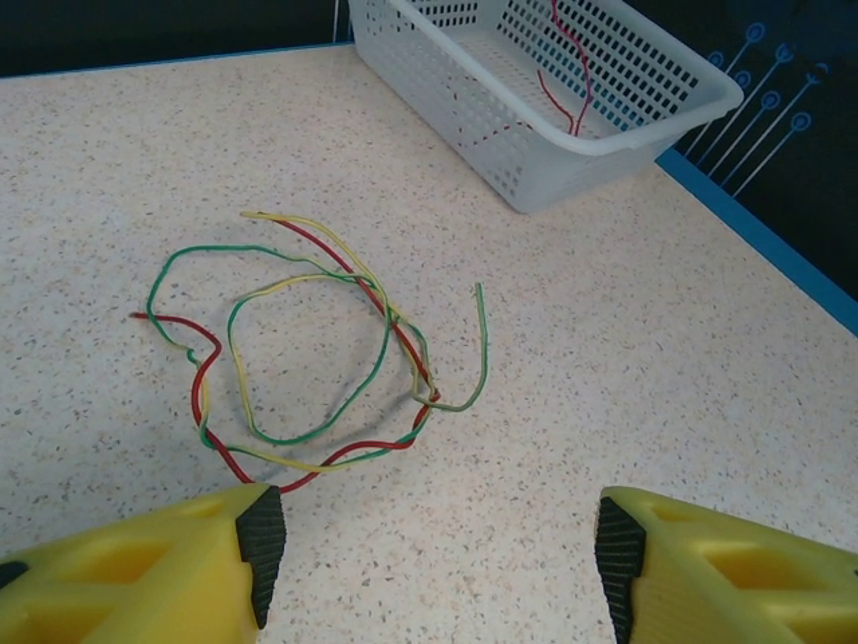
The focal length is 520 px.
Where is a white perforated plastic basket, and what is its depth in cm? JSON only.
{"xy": [463, 61], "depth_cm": 38.5}
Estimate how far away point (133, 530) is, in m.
0.074
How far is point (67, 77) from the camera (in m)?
0.433
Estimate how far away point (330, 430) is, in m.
0.306
